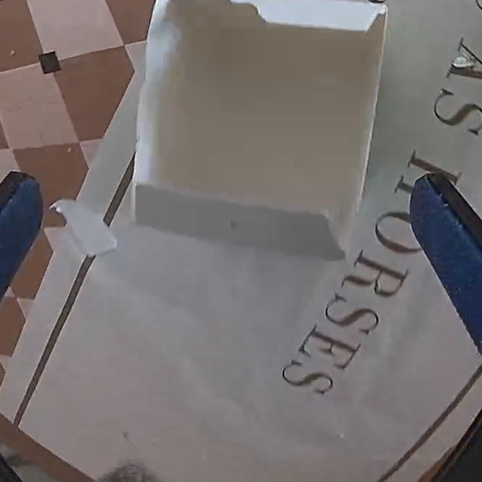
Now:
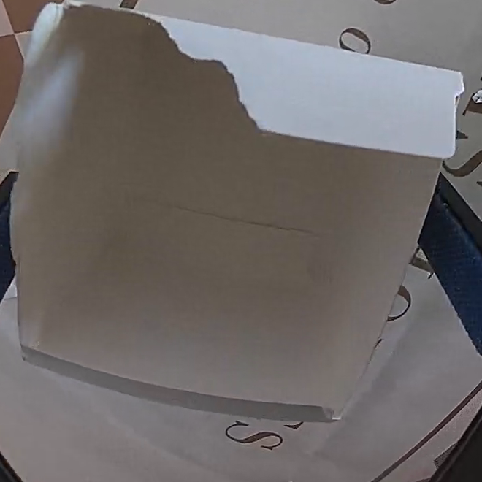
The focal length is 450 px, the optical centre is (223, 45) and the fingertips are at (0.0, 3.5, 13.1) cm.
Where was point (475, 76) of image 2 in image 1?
[453, 47]
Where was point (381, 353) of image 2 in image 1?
[410, 287]
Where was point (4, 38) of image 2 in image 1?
[116, 49]
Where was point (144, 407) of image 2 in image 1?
[209, 345]
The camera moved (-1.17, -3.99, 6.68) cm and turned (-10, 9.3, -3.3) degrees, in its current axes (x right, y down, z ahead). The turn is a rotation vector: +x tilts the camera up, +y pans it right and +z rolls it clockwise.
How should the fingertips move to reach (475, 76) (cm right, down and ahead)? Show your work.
In image 1: (453, 47)
Lens distortion: noticeable, but triangulation still works here
Corrected for the turn = (453, 47) rotated by (10, -9.3, 3.3) degrees = (371, -19)
Disparity in x = 371 - 475 = -104 px
Pixels from centre = 371 - 223 = 148 px
Depth = (focal length * move right - pixels from centre * move ahead) / disparity = (450 * (-1.17) - 148 * 6.68) / (-104) = (-526.5 - 988.64) / (-104) = -1515.14 / (-104) = 14.6 cm
Right of the camera: about 9.2 cm
Down from the camera: about 1.1 cm
From the fingertips = (right, down, depth) - fingertips = (9.2, 1.1, 14.6) - (0.0, 3.5, 13.1) = (9.2, -2.4, 1.5) cm
Between the fingers? no
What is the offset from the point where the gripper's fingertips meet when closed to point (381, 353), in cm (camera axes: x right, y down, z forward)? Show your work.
In image 1: (410, 287)
Lens distortion: too large to triangulate
Depth by eye: about 14.1 cm
Right of the camera: about 6.3 cm
Down from the camera: about 12.4 cm
From the fingertips = (right, down, depth) - fingertips = (6.3, 12.4, 14.1) - (0.0, 3.5, 13.1) = (6.3, 8.9, 1.0) cm
Between the fingers? no
